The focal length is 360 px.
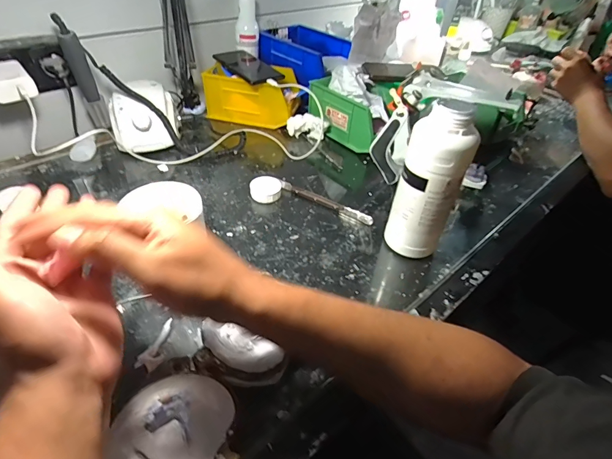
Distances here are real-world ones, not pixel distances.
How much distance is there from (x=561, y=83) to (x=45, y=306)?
1.042m

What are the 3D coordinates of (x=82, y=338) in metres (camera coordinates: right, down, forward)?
(-0.131, 0.064, 0.213)

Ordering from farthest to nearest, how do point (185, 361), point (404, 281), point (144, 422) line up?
point (404, 281) → point (185, 361) → point (144, 422)

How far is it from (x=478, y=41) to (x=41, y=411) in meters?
1.512

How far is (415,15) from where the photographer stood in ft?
3.622

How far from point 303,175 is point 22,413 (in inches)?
19.14

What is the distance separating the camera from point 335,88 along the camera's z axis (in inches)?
26.08

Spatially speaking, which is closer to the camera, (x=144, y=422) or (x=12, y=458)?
(x=12, y=458)

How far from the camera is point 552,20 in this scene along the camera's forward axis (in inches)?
57.58

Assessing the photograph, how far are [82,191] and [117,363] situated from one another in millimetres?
618

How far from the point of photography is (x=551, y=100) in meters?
0.930

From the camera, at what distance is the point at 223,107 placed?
0.709m

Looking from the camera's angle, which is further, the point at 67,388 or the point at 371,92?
the point at 371,92

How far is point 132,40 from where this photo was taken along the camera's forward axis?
0.665 meters

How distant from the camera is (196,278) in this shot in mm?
228

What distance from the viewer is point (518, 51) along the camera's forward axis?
1.200m

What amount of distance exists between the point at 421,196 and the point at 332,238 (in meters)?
0.135

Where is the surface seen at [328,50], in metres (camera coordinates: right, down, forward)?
(0.051, -0.408, 0.827)

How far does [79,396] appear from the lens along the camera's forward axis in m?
0.203

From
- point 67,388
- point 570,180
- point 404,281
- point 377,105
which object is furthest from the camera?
point 570,180

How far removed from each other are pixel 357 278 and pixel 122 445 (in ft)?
0.922

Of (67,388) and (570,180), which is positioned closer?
(67,388)

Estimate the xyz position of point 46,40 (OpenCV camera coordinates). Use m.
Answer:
(-0.406, -0.297, 0.569)
